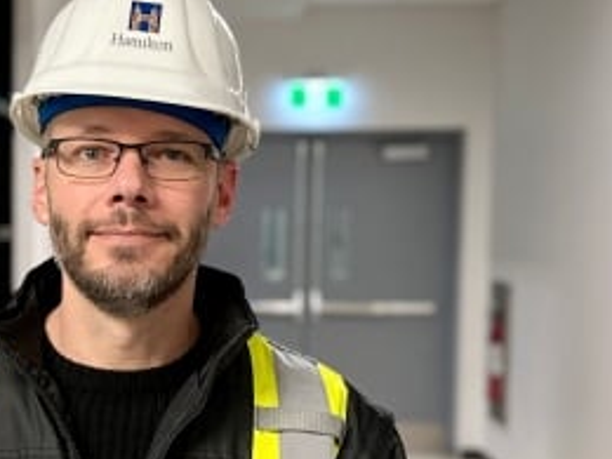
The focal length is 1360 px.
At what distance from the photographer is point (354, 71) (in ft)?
28.6

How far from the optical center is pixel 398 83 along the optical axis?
8726 millimetres

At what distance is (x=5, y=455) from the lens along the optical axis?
1357 mm

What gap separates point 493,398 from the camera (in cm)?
819

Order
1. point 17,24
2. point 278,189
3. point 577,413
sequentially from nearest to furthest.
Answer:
point 17,24, point 577,413, point 278,189

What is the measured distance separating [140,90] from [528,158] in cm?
637

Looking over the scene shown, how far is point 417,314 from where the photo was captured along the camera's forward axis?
8929mm

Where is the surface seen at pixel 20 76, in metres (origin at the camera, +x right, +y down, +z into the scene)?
(-1.12, -0.60, 5.28)

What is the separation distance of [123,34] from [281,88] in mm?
7331

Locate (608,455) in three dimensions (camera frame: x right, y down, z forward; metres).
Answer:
(1.28, 0.97, 6.03)

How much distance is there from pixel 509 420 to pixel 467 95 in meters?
2.12

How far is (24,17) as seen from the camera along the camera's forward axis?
5328mm

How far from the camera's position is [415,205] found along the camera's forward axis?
8.92 m

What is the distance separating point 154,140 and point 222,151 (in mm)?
101

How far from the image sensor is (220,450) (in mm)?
1373

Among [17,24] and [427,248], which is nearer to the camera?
[17,24]

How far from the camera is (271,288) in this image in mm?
8884

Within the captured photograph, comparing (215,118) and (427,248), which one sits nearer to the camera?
(215,118)

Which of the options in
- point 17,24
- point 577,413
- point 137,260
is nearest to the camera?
point 137,260

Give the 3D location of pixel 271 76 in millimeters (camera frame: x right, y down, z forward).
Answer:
(-224, -957, 8687)

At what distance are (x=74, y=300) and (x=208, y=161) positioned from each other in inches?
8.1

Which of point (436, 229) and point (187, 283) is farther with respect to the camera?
point (436, 229)

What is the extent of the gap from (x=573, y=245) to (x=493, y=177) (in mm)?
2005
